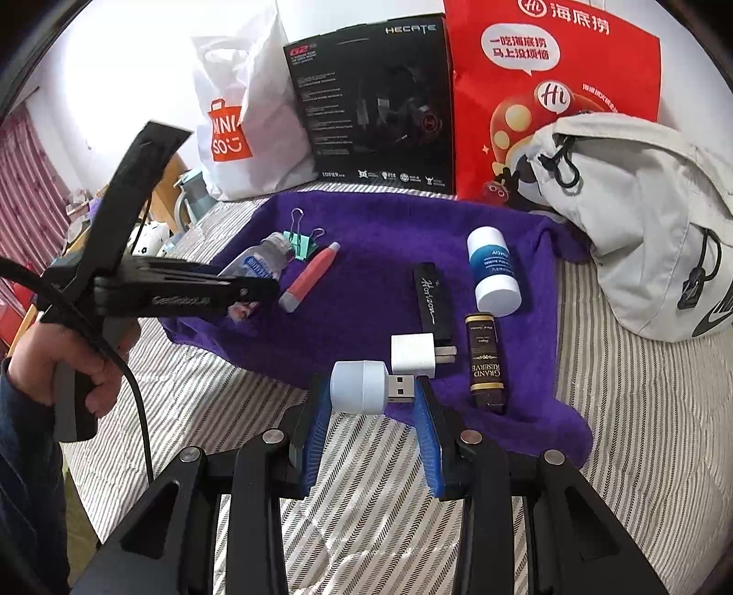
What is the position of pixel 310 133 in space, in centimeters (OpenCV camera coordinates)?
(-8.9, -25.8, 34.3)

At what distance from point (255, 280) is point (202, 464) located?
0.497 ft

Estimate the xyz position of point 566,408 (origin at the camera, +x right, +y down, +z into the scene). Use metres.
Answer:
(0.112, 0.056, 0.127)

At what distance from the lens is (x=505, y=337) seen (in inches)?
7.92

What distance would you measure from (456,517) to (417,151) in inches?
14.56

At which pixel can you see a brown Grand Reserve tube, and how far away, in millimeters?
[485, 362], 182 millimeters

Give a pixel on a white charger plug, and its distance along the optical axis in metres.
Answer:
(412, 352), 0.179 metres

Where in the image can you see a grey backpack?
[641,219]

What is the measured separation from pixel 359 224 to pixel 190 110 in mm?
681

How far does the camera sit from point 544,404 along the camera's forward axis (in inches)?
5.24

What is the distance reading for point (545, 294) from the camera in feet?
0.612

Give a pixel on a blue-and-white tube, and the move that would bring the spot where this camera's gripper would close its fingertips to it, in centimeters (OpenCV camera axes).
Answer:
(492, 273), offset (9.0, -6.5, 6.9)

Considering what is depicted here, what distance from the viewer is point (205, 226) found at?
417mm

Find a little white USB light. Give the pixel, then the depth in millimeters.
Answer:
[362, 386], 107 millimeters

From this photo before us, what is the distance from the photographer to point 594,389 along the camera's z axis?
0.163m

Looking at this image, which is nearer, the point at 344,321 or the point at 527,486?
the point at 527,486

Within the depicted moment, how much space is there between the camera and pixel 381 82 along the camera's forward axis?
24.6cm

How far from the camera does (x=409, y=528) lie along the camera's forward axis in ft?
0.449

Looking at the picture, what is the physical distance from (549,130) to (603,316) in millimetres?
173

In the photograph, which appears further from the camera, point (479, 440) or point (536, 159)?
point (536, 159)

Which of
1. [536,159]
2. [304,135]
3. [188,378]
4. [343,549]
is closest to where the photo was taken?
[343,549]

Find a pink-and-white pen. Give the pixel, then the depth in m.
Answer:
(309, 276), 0.259 m

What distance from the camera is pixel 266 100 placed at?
0.916 feet
